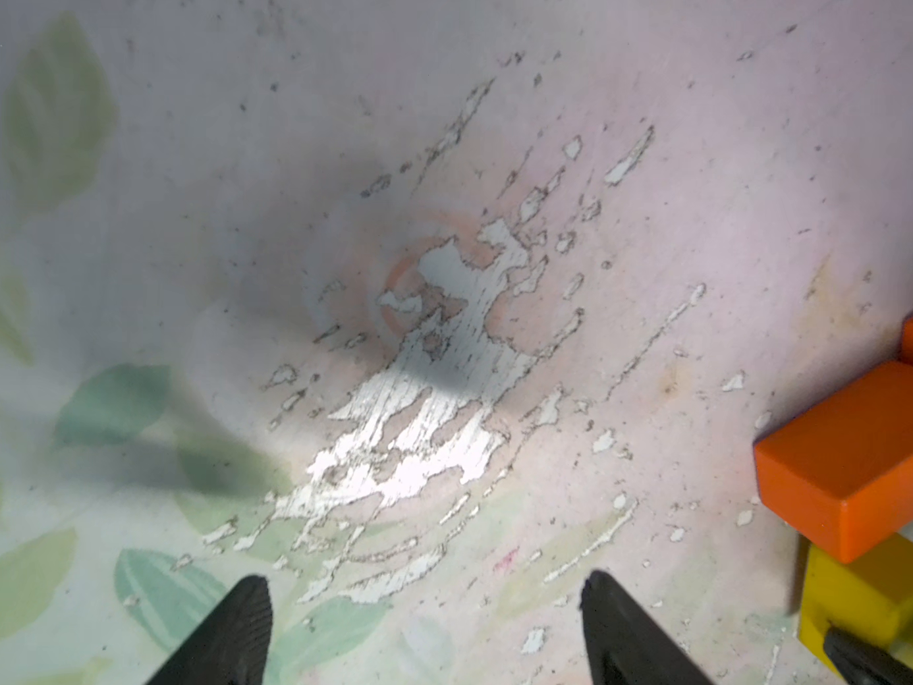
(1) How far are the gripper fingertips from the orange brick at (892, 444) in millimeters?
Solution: Around 146 millimetres
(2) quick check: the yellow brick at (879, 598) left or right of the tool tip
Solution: Right
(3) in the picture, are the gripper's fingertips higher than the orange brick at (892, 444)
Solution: No
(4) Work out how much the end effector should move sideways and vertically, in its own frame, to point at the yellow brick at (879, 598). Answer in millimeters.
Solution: Right by 155 millimetres, down by 60 millimetres
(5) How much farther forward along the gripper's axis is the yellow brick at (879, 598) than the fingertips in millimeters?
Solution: Around 32 millimetres
